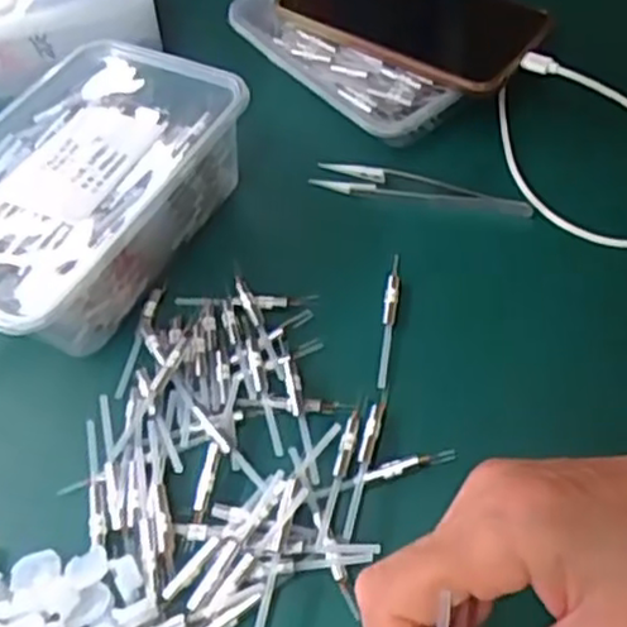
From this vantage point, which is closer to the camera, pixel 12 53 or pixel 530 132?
pixel 530 132

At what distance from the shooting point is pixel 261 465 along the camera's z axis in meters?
0.377

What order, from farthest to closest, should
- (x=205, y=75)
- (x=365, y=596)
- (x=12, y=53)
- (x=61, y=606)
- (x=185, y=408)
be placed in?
(x=12, y=53), (x=205, y=75), (x=185, y=408), (x=61, y=606), (x=365, y=596)

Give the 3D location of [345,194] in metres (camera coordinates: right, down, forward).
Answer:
(0.019, -0.068, 0.463)

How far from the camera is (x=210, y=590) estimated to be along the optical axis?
0.348m

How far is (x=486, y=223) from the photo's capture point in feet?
1.403

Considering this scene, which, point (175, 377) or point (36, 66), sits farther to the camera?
point (36, 66)

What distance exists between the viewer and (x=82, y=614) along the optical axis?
0.357 meters

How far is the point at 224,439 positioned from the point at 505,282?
0.156 m

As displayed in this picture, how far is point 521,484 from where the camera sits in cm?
22.9

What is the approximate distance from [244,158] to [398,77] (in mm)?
102

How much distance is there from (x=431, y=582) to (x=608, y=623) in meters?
0.049

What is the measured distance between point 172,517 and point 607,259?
236 millimetres

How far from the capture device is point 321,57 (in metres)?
0.496

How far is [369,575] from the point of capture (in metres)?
0.233

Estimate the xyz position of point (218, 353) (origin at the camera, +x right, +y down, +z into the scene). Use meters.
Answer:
(-0.043, 0.017, 0.413)

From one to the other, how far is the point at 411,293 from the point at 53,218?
175 mm

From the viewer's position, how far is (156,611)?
1.160ft

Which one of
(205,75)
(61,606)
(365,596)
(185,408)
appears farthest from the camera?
(205,75)

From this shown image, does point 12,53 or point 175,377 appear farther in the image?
point 12,53

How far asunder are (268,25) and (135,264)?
0.190 metres

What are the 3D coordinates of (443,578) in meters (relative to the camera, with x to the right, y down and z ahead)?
(0.035, 0.068, 0.222)

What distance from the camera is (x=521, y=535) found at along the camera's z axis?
0.220 metres
